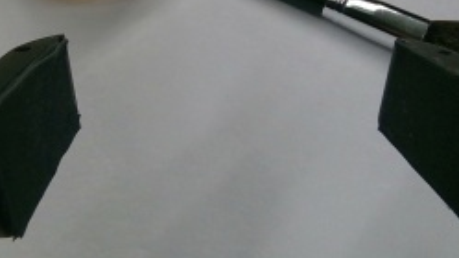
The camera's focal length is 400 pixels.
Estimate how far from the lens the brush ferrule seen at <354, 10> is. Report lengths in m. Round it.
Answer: Maybe 0.21 m.
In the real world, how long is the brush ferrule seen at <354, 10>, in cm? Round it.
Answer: My estimate is 5 cm.
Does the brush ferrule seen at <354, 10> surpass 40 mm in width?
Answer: no
